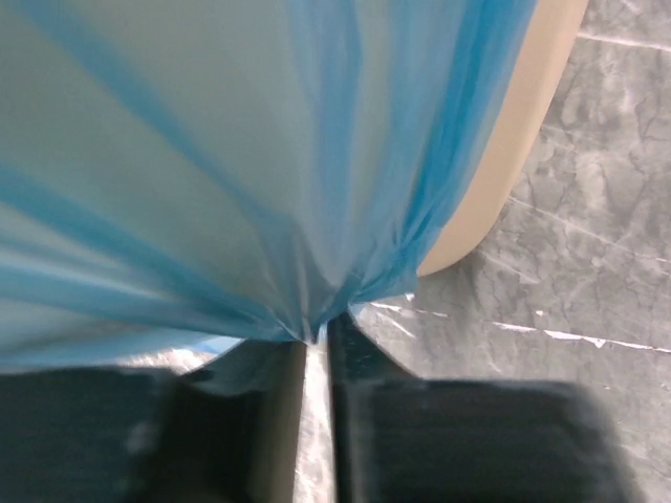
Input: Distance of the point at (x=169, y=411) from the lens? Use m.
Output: Somewhere near 0.036 meters.
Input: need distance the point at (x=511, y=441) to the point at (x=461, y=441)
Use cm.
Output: Close to 0.4 centimeters.
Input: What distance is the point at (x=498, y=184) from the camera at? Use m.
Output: The depth is 0.183 meters.
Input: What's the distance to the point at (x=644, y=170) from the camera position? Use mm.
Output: It's 166 millimeters away.
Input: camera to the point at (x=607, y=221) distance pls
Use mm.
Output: About 172 millimeters from the camera.
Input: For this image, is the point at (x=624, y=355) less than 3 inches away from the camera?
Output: no
